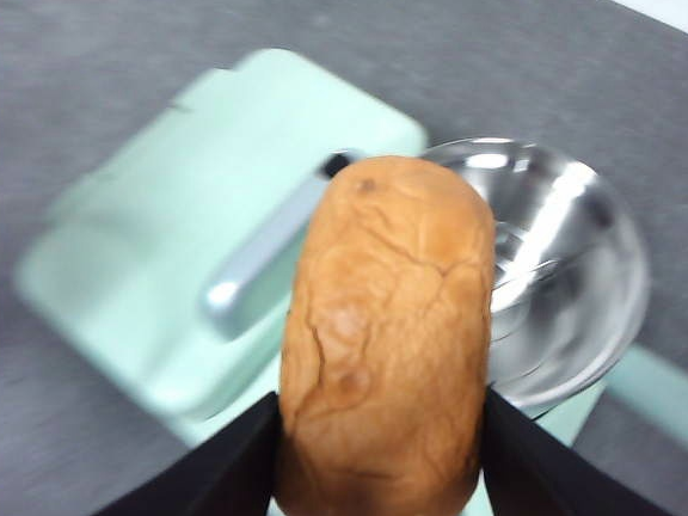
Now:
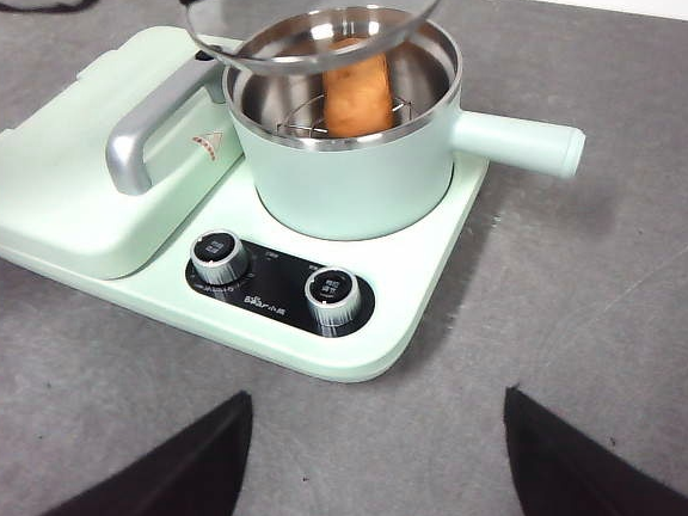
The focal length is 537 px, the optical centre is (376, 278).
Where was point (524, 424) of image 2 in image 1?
on the gripper
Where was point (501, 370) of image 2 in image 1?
out of view
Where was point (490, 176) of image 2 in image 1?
hidden
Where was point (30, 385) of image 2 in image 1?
[92, 478]
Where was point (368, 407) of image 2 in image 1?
out of view
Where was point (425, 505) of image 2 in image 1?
out of view
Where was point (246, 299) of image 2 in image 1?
hidden
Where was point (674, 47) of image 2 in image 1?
out of view
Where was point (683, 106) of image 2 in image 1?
out of view
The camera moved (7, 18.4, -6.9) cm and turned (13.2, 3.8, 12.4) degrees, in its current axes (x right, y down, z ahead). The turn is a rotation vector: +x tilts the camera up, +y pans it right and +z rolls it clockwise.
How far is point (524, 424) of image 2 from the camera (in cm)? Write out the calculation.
Same point in image 1: it moves with the camera, so can't triangulate
Depth by eye ≈ 10.4 cm
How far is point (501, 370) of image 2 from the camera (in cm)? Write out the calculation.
Same point in image 1: out of view, so can't triangulate
Depth by eye ≈ 37.0 cm
